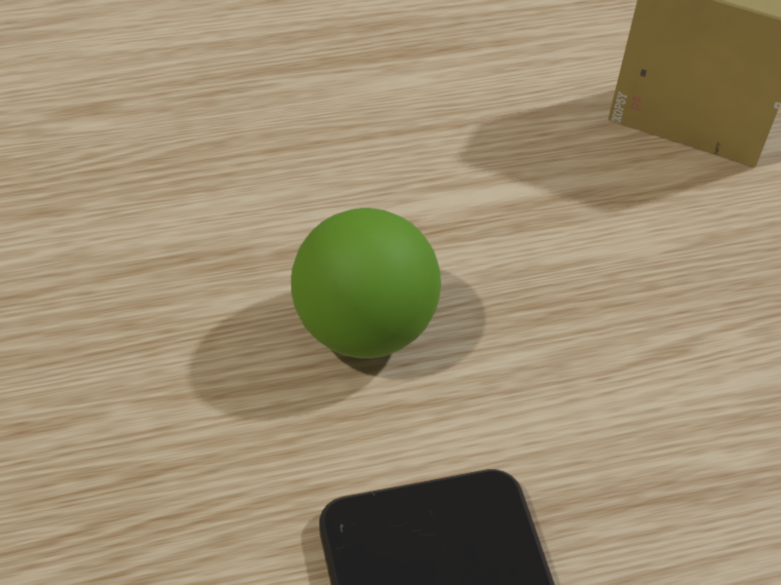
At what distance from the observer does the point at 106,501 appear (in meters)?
0.416

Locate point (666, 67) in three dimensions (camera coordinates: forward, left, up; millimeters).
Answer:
(515, -120, 98)

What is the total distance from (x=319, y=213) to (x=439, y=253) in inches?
2.18

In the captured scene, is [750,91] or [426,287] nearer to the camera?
[426,287]

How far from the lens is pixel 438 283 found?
43.9 centimetres

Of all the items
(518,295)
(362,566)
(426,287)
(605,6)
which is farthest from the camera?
(605,6)

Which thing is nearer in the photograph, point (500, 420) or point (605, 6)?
point (500, 420)

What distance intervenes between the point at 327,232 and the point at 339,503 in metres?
0.097

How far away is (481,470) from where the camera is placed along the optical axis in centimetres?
42.2

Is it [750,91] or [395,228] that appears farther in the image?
[750,91]

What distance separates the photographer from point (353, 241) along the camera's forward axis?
42.2 cm

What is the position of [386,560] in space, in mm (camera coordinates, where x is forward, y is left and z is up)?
(397, 1, -90)

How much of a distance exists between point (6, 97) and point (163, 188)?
0.315 ft

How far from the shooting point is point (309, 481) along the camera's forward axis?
424 mm

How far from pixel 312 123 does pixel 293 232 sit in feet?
0.222

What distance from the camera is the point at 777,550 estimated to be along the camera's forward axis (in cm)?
41.4

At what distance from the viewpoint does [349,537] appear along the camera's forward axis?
1.318 feet

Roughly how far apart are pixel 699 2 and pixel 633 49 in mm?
39

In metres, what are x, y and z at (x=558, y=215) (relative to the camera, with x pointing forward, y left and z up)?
(0.511, -0.073, 0.033)

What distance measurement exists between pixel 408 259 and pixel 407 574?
110 millimetres

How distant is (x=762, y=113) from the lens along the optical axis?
511 millimetres

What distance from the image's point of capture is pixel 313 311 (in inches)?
16.84

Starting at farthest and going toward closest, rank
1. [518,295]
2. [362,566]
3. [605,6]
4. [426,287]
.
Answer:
1. [605,6]
2. [518,295]
3. [426,287]
4. [362,566]
